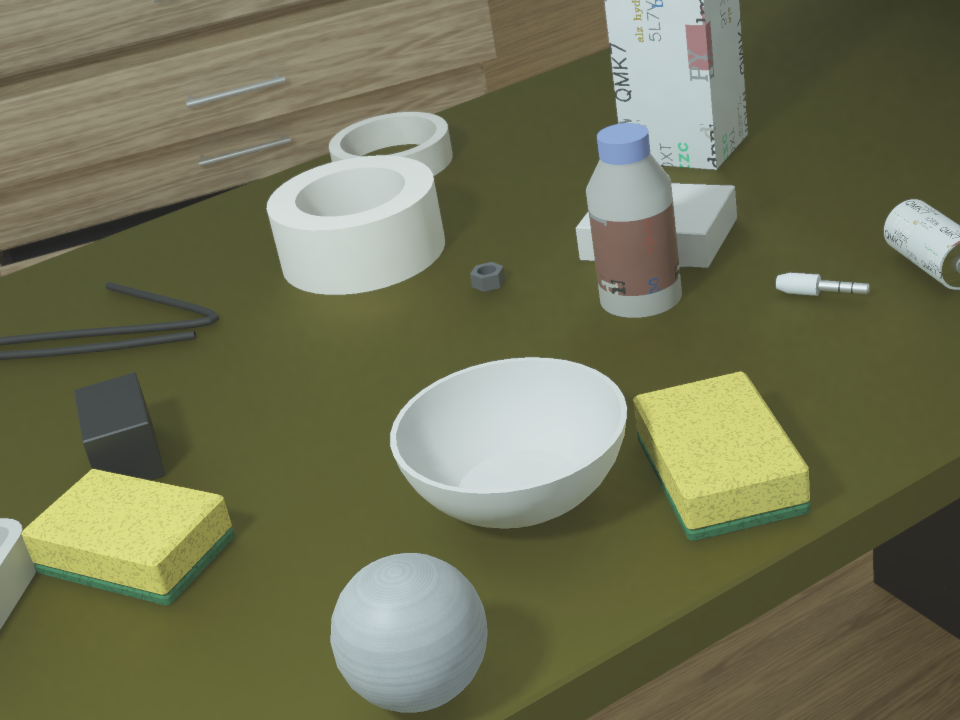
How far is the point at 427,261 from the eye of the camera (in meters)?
0.985

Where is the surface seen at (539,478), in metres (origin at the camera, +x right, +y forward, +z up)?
(0.031, 0.754, -0.061)

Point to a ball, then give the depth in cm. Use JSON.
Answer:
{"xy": [409, 632], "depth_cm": 59.1}

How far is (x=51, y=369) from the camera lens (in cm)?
94.6

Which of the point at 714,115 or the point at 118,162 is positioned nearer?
the point at 714,115

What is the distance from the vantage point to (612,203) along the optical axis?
33.46 inches

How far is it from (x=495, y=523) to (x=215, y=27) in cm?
200.3

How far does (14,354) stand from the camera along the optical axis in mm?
962

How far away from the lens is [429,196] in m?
0.978

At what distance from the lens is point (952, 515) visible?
164.9 cm

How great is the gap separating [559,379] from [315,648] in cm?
19.6

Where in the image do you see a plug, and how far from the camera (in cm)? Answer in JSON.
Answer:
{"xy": [816, 285], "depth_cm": 86.9}

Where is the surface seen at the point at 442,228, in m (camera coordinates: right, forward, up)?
(-0.026, 1.008, 0.090)

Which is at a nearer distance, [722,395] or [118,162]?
[722,395]

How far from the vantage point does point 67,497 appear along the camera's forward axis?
764 millimetres

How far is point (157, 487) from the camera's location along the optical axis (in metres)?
0.759

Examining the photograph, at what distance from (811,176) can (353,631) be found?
1.820ft

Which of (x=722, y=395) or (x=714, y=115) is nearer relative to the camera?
(x=722, y=395)

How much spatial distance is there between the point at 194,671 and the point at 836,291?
1.423 ft
